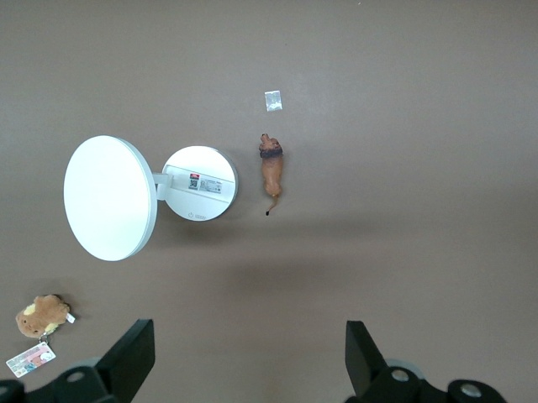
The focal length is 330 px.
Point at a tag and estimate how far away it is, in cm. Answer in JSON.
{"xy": [39, 354], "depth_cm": 58.5}
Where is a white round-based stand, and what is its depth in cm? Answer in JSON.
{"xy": [111, 193], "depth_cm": 29.7}
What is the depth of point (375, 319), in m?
0.561
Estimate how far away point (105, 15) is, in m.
0.503
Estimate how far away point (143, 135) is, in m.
0.528
